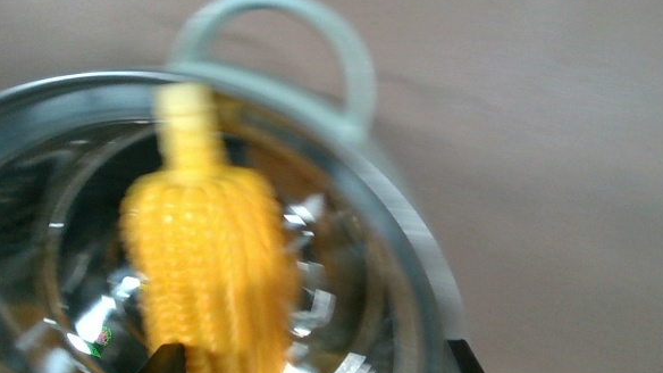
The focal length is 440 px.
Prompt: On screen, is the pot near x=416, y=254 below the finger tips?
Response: no

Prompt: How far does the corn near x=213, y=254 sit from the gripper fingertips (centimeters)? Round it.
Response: 5 centimeters

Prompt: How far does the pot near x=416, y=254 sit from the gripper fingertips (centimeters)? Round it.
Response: 5 centimeters

